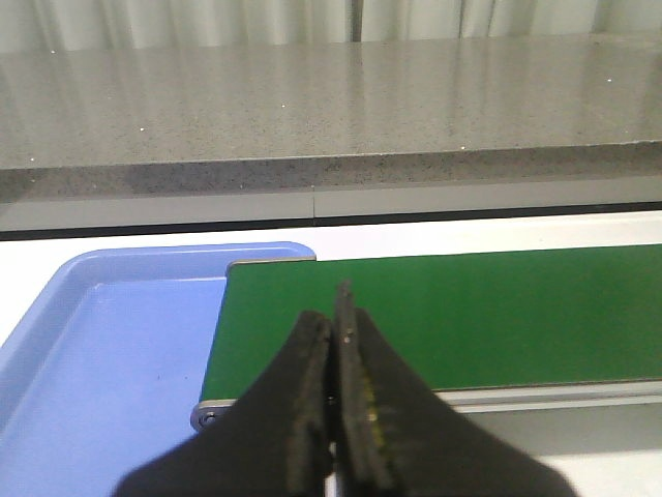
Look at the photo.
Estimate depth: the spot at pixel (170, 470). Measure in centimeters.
Maybe 6cm.
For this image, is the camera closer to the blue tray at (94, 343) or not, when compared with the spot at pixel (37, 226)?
yes
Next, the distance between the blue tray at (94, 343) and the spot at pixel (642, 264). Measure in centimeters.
Estimated: 48cm.
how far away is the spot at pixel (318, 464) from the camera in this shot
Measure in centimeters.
Its depth is about 8cm.
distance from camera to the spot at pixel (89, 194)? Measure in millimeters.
The depth is 597mm.
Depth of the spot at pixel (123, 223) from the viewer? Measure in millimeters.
623mm.
